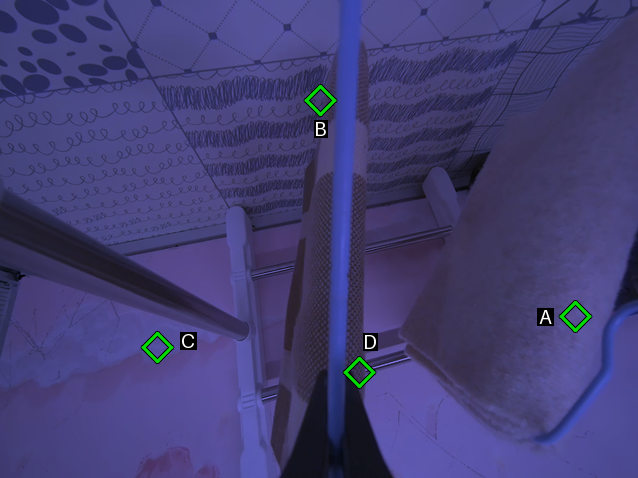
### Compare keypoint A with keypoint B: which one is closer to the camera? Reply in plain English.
Of keypoint A and keypoint B, the one in front from the camera's view is keypoint A.

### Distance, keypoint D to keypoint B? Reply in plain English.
The distance from keypoint D to keypoint B is 29.8 centimetres.

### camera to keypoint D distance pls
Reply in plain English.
Keypoint D appears at a camera distance of 10.4 centimetres.

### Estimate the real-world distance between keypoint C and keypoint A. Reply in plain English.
Keypoint C and keypoint A are 48.9 centimetres apart.

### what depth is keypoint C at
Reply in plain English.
Measured from the camera, keypoint C is 42.1 centimetres away.

